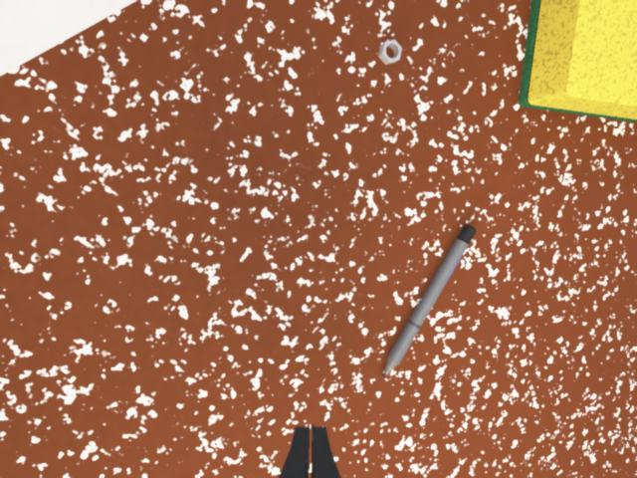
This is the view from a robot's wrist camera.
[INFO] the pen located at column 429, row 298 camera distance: 221 mm
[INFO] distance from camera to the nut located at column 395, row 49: 197 mm
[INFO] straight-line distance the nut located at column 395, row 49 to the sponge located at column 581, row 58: 89 mm
